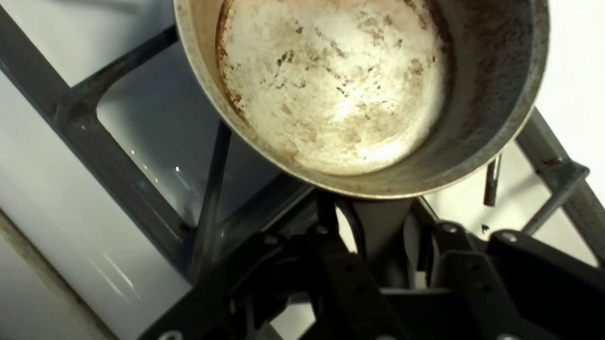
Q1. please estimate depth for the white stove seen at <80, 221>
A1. 18.6 centimeters

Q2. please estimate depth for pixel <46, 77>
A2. 18.6 centimeters

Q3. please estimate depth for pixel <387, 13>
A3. 18.7 centimeters

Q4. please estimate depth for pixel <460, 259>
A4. 10.1 centimeters

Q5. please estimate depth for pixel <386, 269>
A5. 13.4 centimeters

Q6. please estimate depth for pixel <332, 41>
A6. 18.4 centimeters

